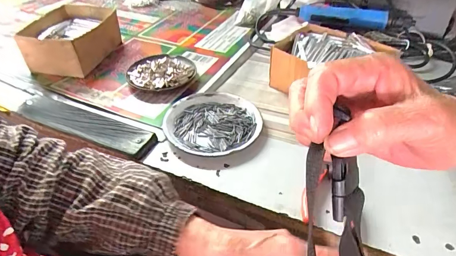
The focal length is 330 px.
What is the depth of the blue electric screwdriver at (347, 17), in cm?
65.0
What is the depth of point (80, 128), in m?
0.470
